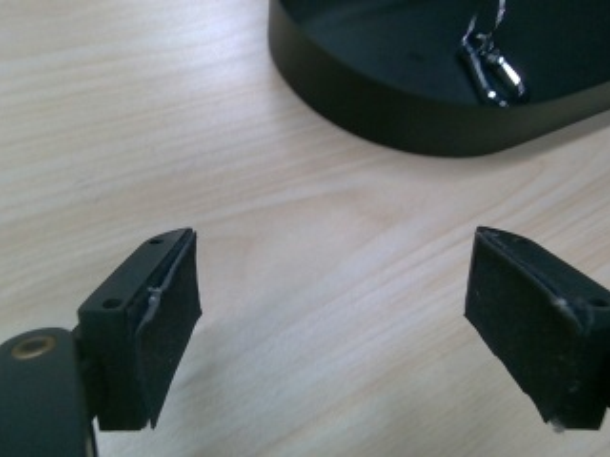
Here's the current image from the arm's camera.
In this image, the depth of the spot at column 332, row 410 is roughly 12.2 cm.
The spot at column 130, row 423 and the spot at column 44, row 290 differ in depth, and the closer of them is the spot at column 130, row 423.
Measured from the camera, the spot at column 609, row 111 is 20.6 cm away.
